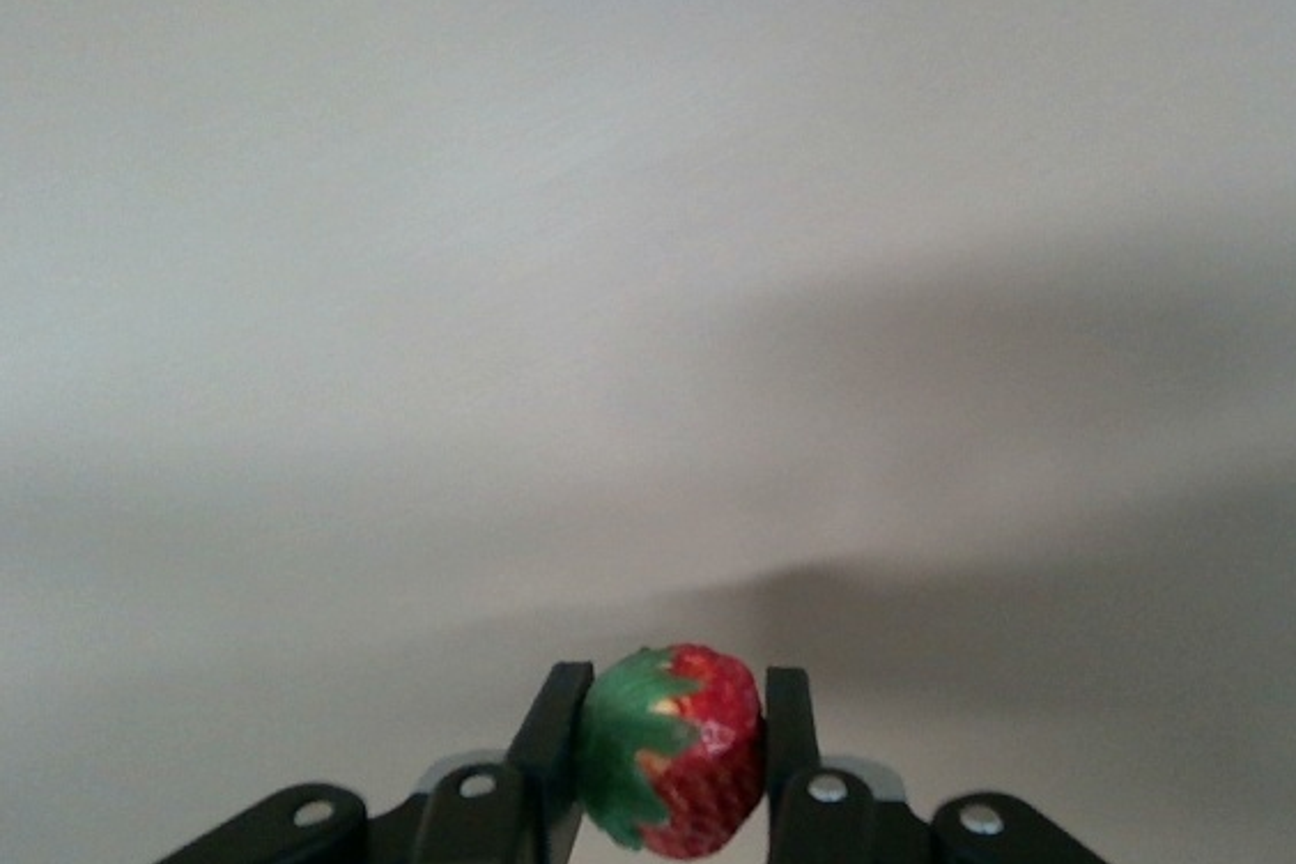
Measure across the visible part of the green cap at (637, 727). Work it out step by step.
Physical size ≈ 2.8 cm
Edges: (599, 829), (667, 648)
Size in the image = √((667 - 599)² + (829 - 648)²) = 193 px
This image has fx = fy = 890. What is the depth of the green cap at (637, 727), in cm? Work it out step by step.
Distance from the camera = focal length × physical size / size in the image = 890 × 2.8 / 193 = 12.9 cm
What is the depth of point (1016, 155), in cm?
18.1
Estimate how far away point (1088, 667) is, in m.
0.20
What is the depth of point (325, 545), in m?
0.22
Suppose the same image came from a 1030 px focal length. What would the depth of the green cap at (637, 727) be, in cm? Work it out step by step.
Distance from the camera = focal length × physical size / size in the image = 1030 × 2.8 / 193 = 14.9 cm
